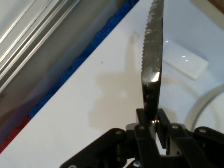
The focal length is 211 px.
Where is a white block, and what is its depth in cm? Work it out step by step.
Position in the image: (185, 63)
Opposite edges: (174, 68), (186, 49)
Span in the image = √((186 - 174)² + (68 - 49)²) = 22 px
True span ≈ 3.3 cm
Depth = focal length · true span / span in the image = 211 · 3.3 / 22 = 31.6 cm
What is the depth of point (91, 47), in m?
0.622
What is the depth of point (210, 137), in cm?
12.9
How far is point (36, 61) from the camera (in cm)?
64.3
